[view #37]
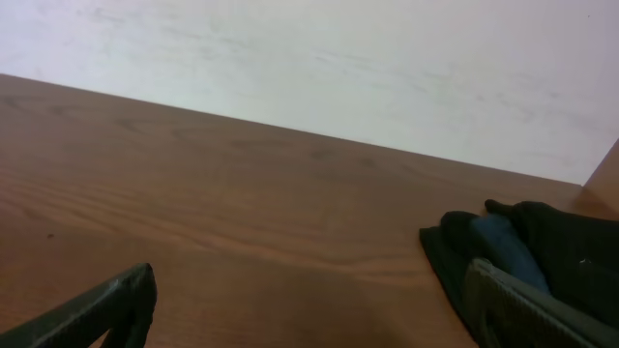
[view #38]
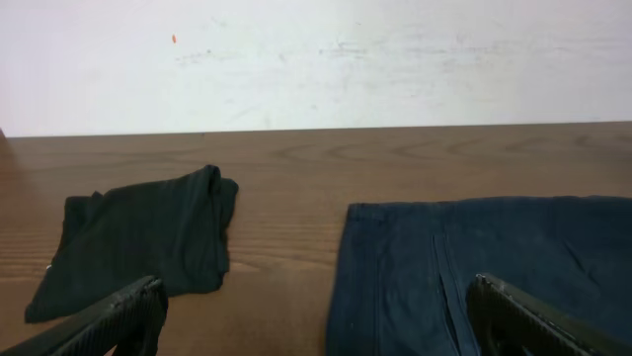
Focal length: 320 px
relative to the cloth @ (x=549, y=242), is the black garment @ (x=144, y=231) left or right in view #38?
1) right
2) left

2

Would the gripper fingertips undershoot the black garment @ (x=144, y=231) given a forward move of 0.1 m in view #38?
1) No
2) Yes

2

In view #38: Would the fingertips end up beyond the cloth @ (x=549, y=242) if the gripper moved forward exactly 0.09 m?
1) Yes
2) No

2

